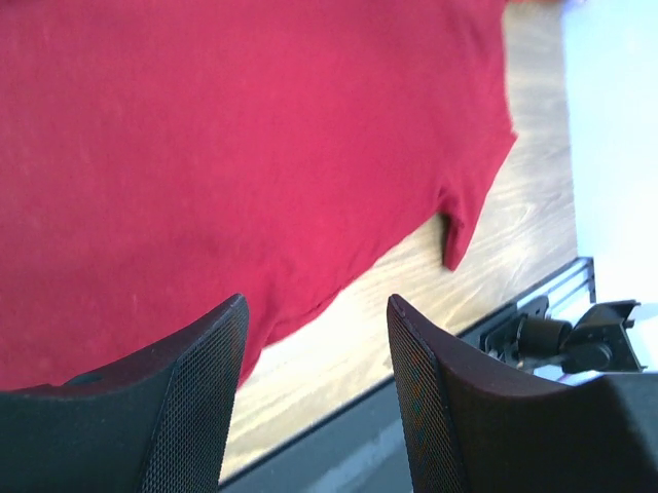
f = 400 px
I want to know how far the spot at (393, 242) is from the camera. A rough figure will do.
390 mm
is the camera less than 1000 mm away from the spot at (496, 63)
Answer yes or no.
yes
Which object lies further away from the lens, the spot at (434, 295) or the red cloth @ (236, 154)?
the spot at (434, 295)
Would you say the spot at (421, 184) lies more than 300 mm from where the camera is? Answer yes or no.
yes
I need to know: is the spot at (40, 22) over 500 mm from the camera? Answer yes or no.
no
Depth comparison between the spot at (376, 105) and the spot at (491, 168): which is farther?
the spot at (491, 168)
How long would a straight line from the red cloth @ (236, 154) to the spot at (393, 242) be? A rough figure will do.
177 mm
